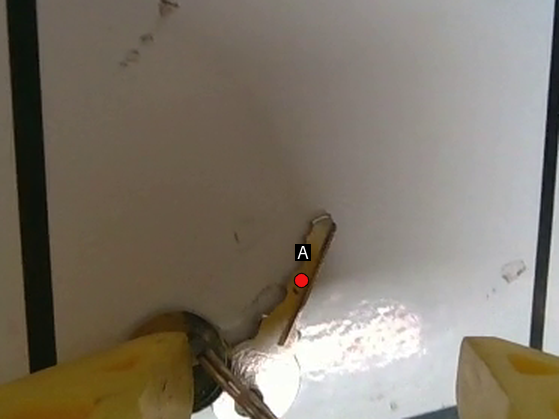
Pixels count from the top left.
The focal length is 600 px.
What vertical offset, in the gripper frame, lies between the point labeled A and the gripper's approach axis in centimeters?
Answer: 0.4 up
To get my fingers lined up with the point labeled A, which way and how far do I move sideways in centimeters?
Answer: 0.4 to the left
